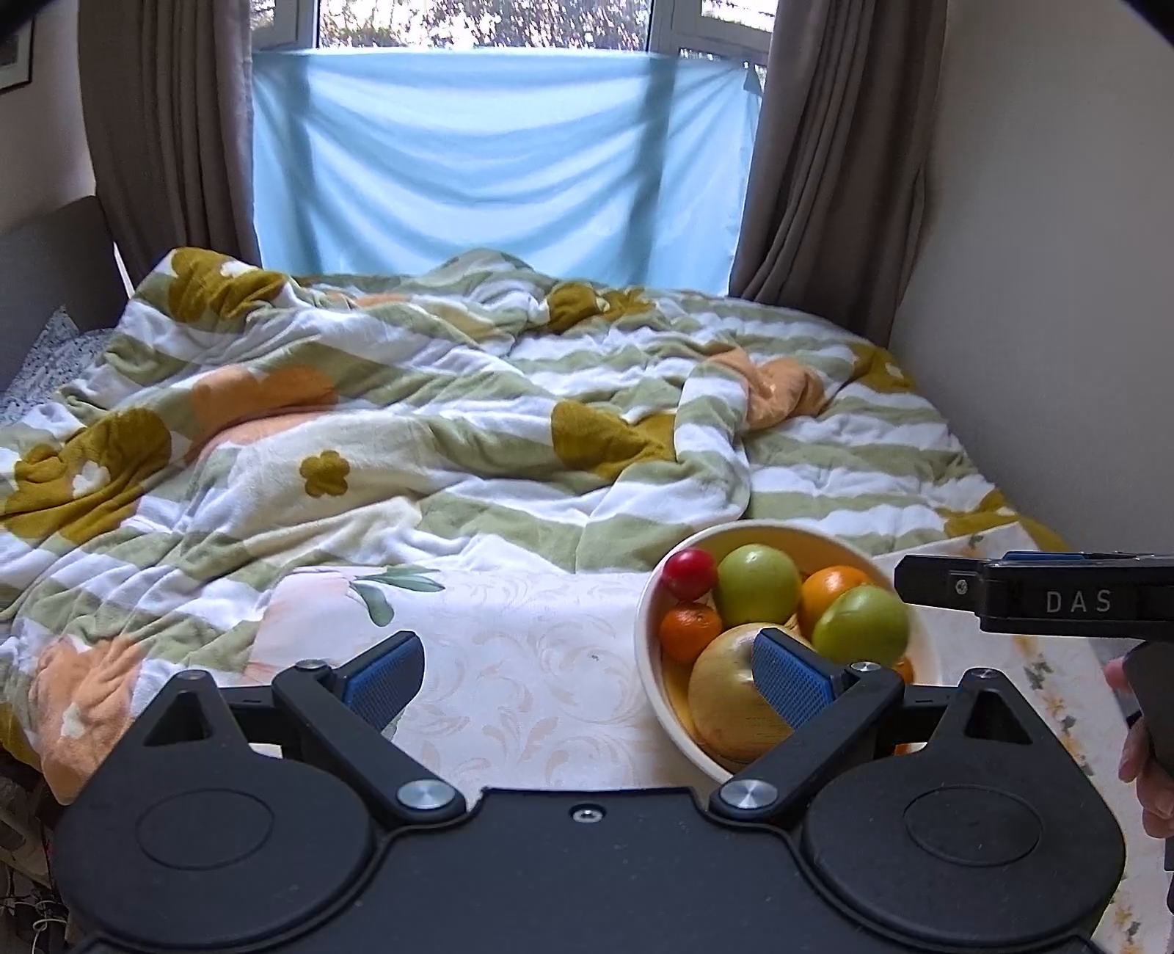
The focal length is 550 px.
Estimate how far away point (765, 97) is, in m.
0.94
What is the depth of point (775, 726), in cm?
22.9
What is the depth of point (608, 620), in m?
0.33
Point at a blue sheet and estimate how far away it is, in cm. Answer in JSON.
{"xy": [605, 166], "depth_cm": 116.1}
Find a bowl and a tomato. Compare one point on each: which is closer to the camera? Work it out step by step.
Bowl: pixel (813, 551), depth: about 34.6 cm
Tomato: pixel (690, 571), depth: about 29.8 cm
Compare the depths: 29.8 < 34.6
Closer to the camera: tomato
